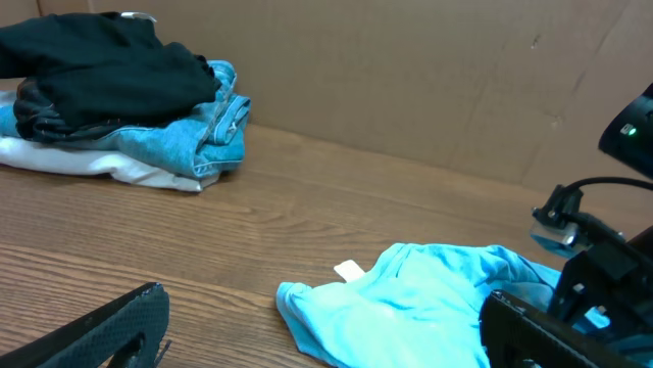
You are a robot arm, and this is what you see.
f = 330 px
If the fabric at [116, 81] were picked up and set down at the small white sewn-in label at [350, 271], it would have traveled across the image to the right.
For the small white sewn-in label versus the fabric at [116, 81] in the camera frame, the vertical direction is down.
